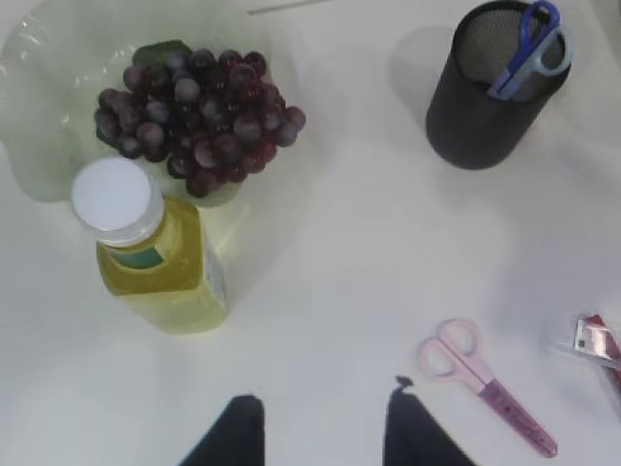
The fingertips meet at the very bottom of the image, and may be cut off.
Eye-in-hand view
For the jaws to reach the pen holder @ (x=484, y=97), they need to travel 11.0 centimeters right, 3.5 centimeters up and 34.1 centimeters forward.
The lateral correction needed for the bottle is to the left.
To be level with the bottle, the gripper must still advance 21.3 centimeters.
